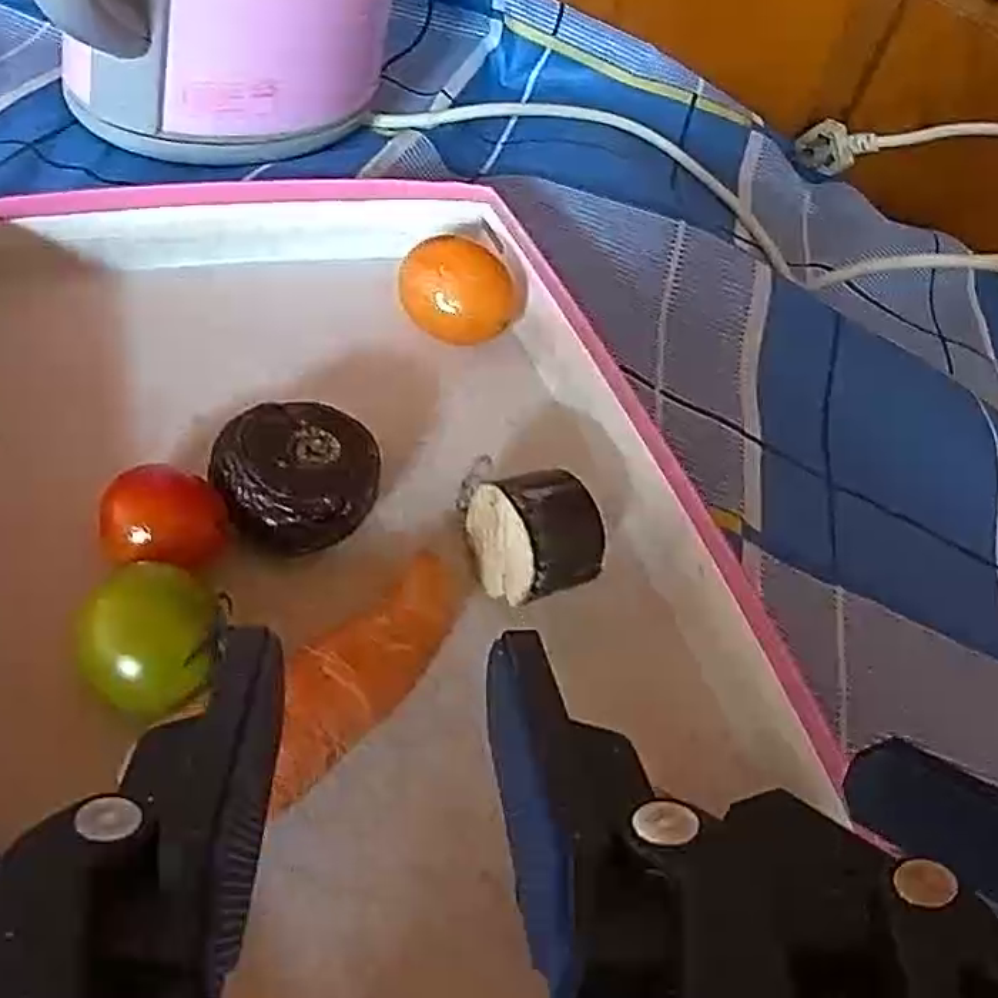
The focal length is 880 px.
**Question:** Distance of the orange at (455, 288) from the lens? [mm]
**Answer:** Around 271 millimeters.

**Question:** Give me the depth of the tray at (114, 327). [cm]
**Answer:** Around 25.9 centimeters.

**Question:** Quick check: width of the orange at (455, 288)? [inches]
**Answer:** Around 1.5 inches.

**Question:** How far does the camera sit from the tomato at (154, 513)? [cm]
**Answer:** Around 19.3 centimeters.

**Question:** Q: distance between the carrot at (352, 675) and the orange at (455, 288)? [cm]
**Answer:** Around 13.8 centimeters.

